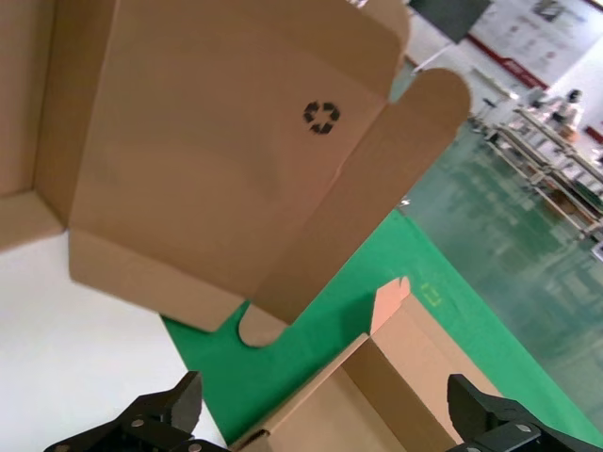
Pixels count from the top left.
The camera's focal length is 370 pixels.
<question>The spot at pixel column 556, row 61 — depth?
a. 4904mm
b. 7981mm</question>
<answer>a.</answer>
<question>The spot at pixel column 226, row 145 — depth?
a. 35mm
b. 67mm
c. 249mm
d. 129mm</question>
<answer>c.</answer>
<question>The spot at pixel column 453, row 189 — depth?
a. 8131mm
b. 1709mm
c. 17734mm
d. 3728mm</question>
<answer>d.</answer>
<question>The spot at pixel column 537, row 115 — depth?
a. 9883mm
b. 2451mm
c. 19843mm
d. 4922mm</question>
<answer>d.</answer>
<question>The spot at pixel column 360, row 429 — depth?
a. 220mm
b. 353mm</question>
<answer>b.</answer>
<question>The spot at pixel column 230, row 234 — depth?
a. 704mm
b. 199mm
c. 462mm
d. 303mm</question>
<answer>d.</answer>
